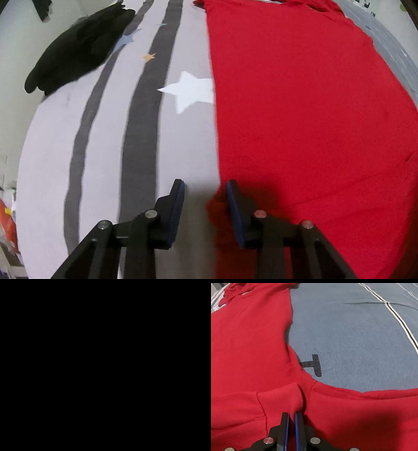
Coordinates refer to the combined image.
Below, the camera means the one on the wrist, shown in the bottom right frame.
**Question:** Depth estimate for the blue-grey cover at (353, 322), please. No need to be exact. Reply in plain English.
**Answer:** Along the camera's viewing axis, the blue-grey cover at (353, 322) is 20 cm out.

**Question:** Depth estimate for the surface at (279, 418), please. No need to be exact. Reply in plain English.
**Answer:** Along the camera's viewing axis, the surface at (279, 418) is 13 cm out.

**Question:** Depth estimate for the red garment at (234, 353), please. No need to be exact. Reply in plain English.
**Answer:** Along the camera's viewing axis, the red garment at (234, 353) is 20 cm out.

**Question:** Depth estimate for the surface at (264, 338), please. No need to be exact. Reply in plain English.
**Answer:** Along the camera's viewing axis, the surface at (264, 338) is 20 cm out.

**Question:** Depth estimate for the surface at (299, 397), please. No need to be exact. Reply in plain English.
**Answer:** Along the camera's viewing axis, the surface at (299, 397) is 13 cm out.

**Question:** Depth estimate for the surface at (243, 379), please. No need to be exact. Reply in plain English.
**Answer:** Along the camera's viewing axis, the surface at (243, 379) is 16 cm out.

